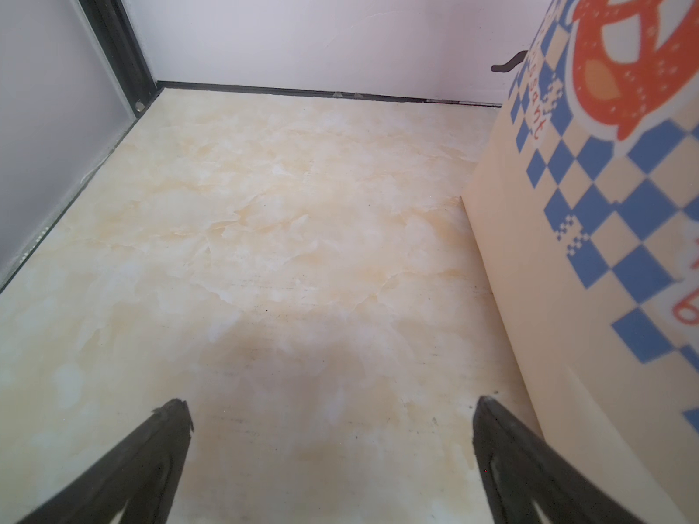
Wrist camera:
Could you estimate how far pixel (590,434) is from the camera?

13.5 cm

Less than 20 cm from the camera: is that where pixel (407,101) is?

No

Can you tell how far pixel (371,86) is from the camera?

38.7 cm

